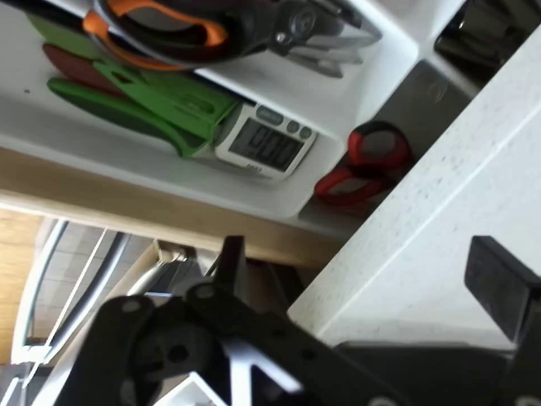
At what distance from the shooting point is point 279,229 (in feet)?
1.26

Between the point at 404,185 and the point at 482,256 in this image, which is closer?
the point at 482,256

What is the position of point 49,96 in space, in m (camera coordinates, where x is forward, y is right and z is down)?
(0.282, -0.149, -0.072)

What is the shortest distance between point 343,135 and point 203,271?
0.607 feet

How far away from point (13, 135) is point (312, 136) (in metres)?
0.22

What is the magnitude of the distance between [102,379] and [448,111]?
0.37 m

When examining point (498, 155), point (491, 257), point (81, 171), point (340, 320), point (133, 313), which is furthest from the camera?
point (340, 320)

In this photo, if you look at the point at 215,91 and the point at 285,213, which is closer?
the point at 215,91

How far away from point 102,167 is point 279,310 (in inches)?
7.24

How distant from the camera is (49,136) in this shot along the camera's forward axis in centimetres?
27.2

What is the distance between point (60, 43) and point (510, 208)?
12.54 inches

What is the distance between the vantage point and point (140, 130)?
0.31 meters

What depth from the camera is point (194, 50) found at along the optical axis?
23.7cm

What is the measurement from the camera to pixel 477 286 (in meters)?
0.15

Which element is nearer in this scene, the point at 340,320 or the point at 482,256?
the point at 482,256

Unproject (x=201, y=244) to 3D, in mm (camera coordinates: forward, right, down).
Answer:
(314, -52, 32)

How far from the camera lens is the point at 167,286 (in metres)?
0.44

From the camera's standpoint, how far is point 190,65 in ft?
0.77

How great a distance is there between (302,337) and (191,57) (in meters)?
0.19

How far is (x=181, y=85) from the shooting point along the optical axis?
0.973 ft

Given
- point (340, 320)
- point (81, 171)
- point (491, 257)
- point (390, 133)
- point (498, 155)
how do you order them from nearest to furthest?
point (491, 257), point (498, 155), point (81, 171), point (340, 320), point (390, 133)

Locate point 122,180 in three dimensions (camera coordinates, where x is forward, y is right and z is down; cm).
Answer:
(29.8, -10.6, -1.6)

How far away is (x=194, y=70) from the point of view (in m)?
0.28
